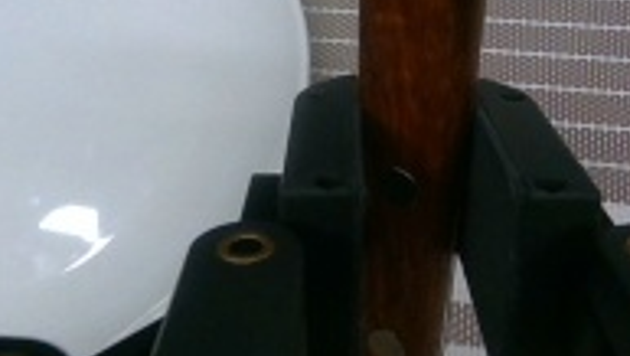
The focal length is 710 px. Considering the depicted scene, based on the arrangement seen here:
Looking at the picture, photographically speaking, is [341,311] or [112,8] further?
[112,8]

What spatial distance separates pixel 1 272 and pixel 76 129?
1.96 inches

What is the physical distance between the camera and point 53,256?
0.215m

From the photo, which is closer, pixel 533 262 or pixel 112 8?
pixel 533 262

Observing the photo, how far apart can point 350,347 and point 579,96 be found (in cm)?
16.3

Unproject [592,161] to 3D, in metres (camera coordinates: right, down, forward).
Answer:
(0.082, -0.005, 0.208)

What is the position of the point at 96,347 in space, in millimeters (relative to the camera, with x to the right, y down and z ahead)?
(-56, 43, 191)

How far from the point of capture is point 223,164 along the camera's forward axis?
217 millimetres

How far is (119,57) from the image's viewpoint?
0.800 feet

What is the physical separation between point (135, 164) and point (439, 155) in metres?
0.156

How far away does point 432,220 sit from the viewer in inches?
3.55

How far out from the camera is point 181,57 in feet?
0.788

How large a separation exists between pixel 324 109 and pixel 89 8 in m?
0.190

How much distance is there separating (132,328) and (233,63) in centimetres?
9.1

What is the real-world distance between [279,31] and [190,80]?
0.111 feet

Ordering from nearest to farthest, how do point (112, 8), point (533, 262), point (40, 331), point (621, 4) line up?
point (533, 262) < point (40, 331) < point (621, 4) < point (112, 8)

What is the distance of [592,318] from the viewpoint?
74 millimetres

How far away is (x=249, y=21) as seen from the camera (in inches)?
9.36

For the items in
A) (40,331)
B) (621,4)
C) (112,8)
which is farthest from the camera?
(112,8)

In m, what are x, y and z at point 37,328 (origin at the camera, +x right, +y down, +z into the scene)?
(-0.076, 0.041, 0.203)

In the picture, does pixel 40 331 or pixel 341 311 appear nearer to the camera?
pixel 341 311

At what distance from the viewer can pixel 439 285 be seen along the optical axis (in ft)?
0.314

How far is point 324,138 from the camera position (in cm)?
8.5
